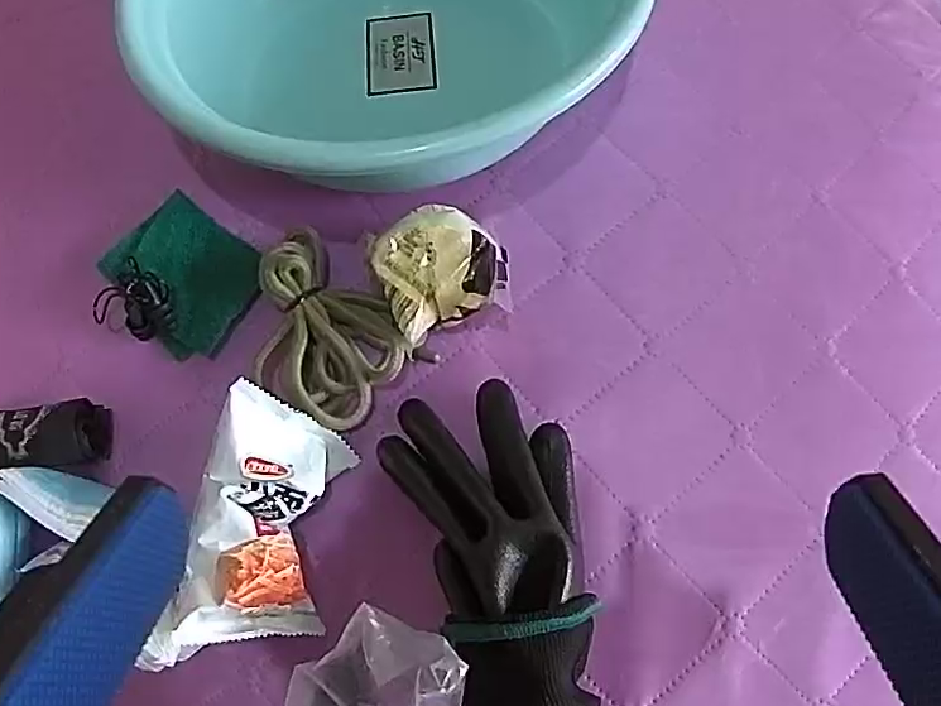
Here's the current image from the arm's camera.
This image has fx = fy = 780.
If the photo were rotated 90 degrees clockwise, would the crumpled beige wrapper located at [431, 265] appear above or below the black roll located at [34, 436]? Below
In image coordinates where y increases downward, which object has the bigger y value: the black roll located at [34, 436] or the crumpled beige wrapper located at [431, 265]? The black roll
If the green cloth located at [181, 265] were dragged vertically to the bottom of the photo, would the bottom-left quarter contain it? Yes
